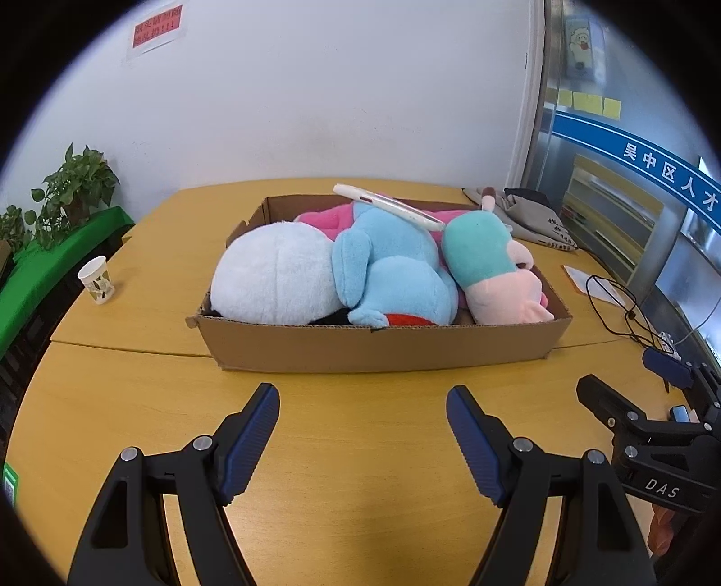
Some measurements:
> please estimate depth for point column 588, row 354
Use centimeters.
33.6 cm
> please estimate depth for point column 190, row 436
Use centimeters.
22.2 cm
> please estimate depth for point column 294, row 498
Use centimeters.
19.5 cm
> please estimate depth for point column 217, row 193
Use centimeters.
75.6 cm
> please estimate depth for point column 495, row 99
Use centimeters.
68.2 cm
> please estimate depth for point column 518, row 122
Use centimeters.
73.5 cm
